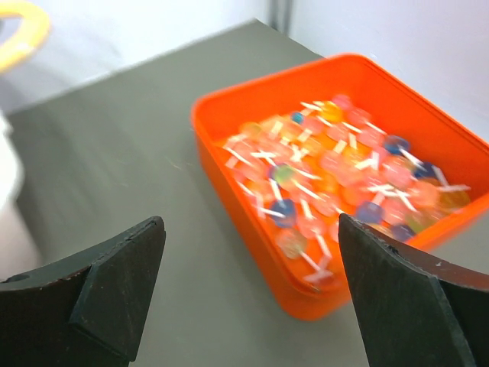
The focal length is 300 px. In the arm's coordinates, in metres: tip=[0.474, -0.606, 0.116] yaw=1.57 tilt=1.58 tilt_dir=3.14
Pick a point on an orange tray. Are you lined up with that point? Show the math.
Orange tray: at (440, 141)
Spot straight below the gripper: (250, 288)
Offset right in the picture: about 0.162 m
Offset up in the picture: about 0.111 m
Picture right, in the arm's axes = (cos(yaw), sin(yaw)) = (cos(1.57), sin(1.57)) = (0.001, 1.000)
Picture up, in the arm's axes = (-sin(yaw), cos(yaw)) = (-1.000, 0.001)
Move = offset right * picture right + offset up * picture up = 0.162 * (0.001, 1.000) + 0.111 * (-1.000, 0.001) = (-0.111, 0.162) m
Target = tip + move = (0.474, -0.606) + (-0.111, 0.162) = (0.363, -0.444) m
Length of the move = sqrt((-0.111)^2 + 0.162^2) = 0.196 m
Lined up (within 0.02 m)? 0.196 >= 0.02, so no
